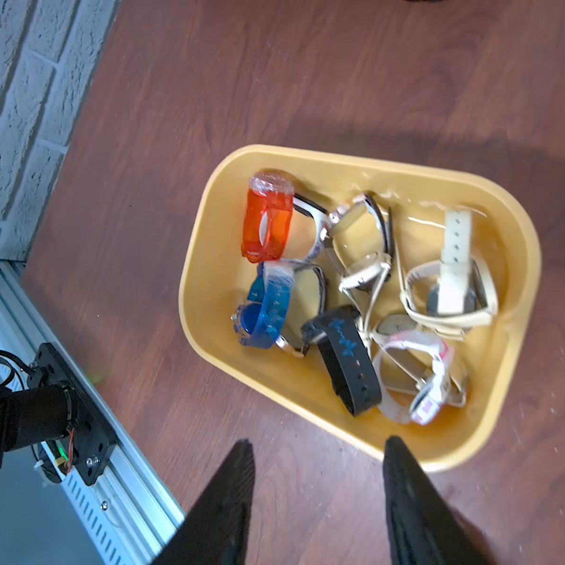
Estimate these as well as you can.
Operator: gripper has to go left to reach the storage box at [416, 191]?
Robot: no
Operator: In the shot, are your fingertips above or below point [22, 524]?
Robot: above
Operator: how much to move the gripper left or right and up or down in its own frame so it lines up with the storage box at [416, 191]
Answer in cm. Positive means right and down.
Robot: 6.1, -4.2
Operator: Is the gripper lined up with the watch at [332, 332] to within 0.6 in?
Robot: no
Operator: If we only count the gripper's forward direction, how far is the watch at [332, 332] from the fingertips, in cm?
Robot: 10.9
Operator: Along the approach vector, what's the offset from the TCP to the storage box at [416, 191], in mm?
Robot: 153
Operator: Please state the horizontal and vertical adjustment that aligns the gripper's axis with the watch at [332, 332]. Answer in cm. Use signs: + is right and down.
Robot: 0.4, 3.5
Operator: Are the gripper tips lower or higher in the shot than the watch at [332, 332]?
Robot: lower
